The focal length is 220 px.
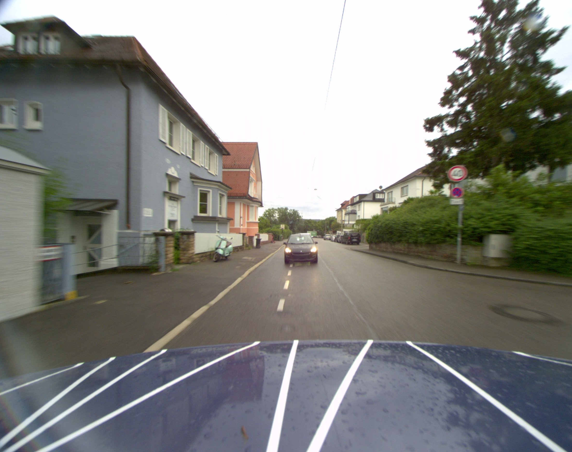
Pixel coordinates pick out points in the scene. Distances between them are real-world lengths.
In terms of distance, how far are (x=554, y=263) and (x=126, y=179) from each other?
14419 millimetres

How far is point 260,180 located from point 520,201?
27596 millimetres

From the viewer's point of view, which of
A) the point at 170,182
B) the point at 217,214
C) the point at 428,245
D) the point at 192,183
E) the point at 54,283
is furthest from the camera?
the point at 217,214

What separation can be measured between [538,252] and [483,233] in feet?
4.90

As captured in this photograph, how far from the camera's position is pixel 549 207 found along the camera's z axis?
25.6 ft

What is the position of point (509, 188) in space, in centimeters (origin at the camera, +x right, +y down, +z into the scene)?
(905, -149, 846)

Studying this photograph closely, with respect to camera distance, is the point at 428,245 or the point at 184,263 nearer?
the point at 184,263

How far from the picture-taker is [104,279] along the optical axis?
7.20 metres

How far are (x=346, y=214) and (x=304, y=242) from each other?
6039 centimetres

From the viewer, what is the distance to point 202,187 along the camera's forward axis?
13.5 metres

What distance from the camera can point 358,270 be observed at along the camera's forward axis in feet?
29.6

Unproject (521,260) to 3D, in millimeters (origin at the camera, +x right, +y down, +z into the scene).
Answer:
(7485, 1094, 6572)

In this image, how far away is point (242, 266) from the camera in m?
10.3

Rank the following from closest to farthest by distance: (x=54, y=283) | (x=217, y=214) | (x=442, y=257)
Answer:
(x=54, y=283)
(x=442, y=257)
(x=217, y=214)

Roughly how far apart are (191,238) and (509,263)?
1186cm

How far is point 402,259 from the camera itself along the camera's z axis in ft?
36.1

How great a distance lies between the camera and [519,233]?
7.26 metres

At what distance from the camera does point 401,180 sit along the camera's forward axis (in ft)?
141

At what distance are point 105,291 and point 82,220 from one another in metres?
5.10

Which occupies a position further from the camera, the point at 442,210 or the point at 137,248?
the point at 442,210

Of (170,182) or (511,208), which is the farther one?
(170,182)

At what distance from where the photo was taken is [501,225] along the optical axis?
727 centimetres

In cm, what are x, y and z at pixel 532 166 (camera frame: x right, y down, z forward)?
(1398, -334, 1179)
